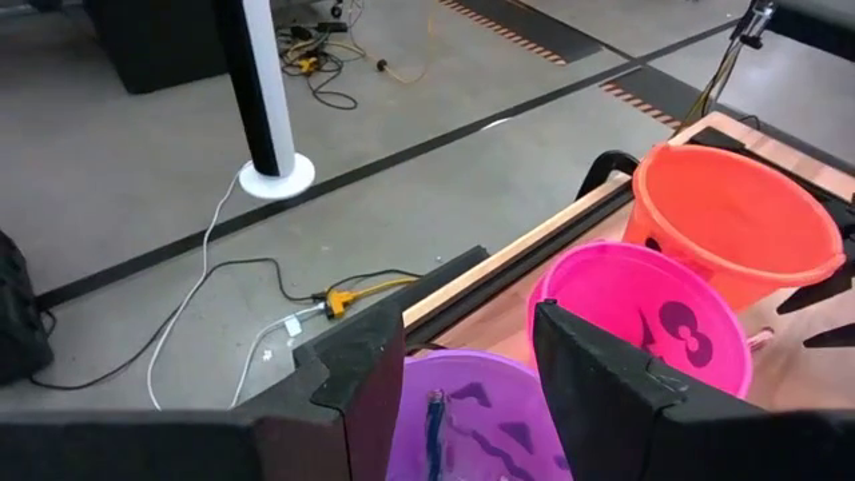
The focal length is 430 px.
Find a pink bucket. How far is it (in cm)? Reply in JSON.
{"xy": [612, 281], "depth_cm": 37.1}
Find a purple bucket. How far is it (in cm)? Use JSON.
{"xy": [500, 445], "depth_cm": 30.3}
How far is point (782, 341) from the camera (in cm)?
43.9
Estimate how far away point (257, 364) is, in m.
1.225
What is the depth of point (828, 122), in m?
2.453
